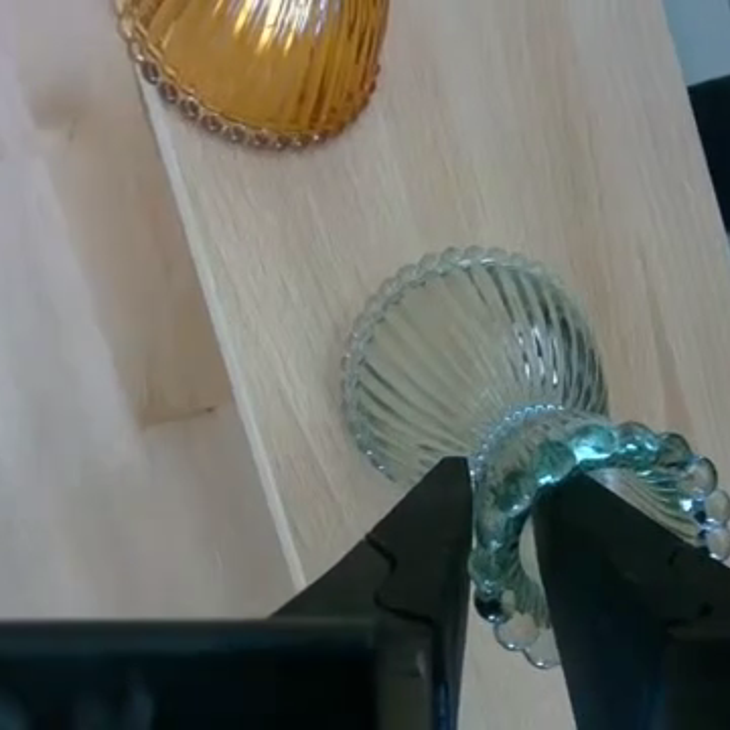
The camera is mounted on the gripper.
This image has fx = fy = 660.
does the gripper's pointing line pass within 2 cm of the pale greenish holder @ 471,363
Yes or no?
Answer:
yes
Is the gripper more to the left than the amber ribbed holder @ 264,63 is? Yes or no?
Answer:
no
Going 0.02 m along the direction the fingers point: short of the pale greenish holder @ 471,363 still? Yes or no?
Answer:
yes
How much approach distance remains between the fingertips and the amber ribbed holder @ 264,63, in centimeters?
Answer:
7.2 cm
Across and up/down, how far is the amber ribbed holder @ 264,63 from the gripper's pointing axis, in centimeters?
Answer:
5.2 cm to the left, then 7.1 cm up
